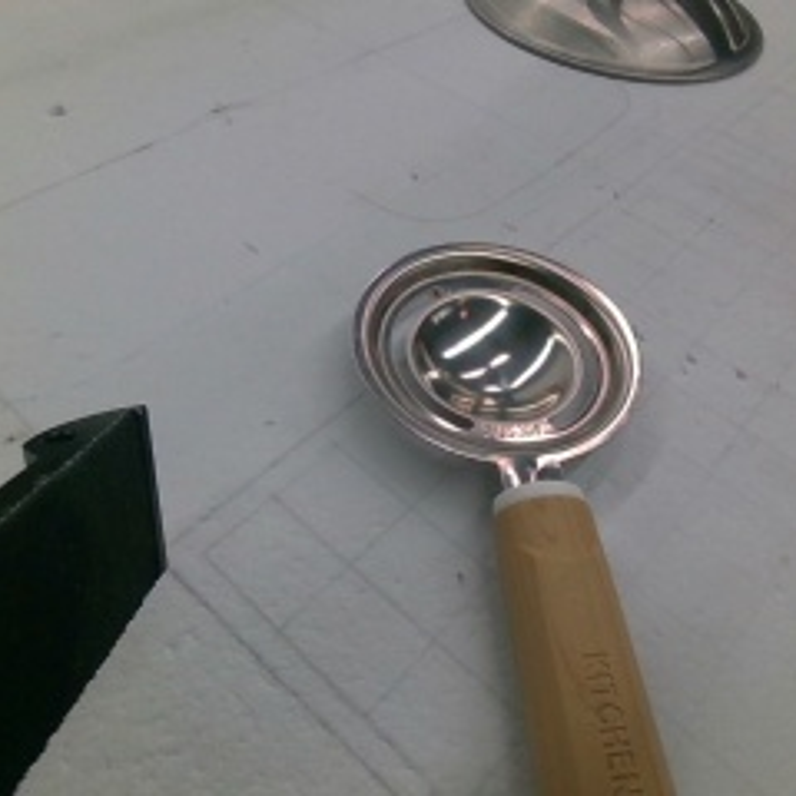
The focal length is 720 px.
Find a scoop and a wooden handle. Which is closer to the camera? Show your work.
Scoop: pixel (495, 356), depth ≈ 18.7 cm
Wooden handle: pixel (598, 757), depth ≈ 11.7 cm
Compare the depths: 11.7 < 18.7
Answer: wooden handle
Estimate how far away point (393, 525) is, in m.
0.159
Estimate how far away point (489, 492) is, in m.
0.168
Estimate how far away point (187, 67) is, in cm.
28.1
